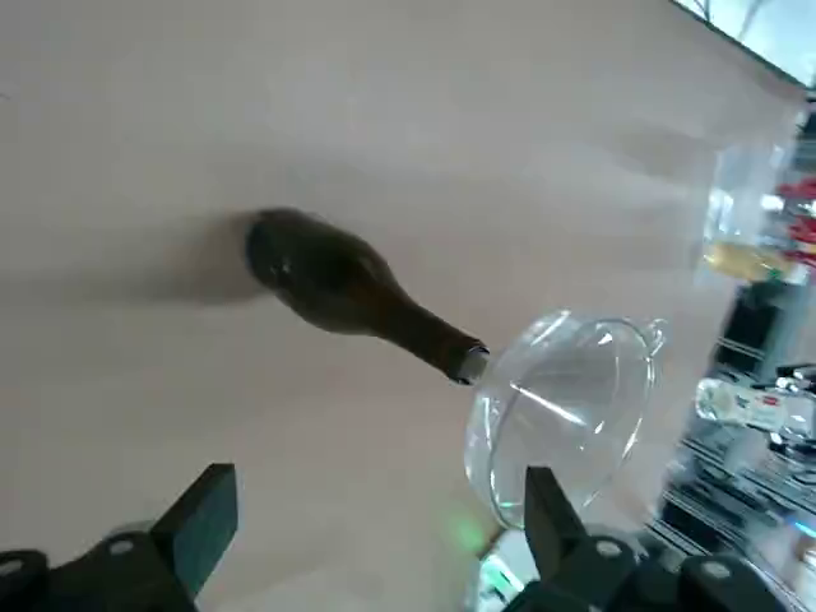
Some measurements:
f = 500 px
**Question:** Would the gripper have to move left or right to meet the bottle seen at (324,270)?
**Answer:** left

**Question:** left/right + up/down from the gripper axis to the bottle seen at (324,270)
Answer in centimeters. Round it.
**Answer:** 6 cm left, then 5 cm up

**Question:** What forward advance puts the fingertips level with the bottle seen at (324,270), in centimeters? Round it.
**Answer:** ~24 cm

